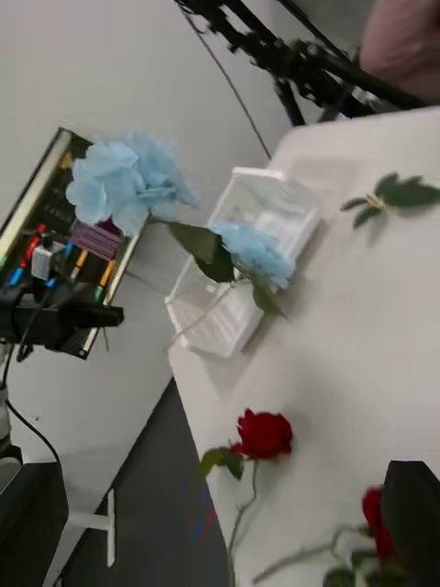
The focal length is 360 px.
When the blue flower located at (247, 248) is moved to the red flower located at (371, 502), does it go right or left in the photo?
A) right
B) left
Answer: A
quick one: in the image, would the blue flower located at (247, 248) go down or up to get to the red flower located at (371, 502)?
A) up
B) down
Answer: B
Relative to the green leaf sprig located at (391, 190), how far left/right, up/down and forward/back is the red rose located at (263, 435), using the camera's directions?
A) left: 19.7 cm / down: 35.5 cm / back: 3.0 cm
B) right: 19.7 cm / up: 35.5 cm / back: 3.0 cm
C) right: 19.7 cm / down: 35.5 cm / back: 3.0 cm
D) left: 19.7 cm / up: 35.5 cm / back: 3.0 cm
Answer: A
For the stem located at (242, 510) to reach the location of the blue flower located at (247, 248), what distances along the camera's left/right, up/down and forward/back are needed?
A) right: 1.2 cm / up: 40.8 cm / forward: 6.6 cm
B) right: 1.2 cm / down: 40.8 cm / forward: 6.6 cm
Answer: A
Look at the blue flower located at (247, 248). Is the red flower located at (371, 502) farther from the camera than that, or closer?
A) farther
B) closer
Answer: B
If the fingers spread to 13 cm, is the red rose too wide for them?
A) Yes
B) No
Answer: B
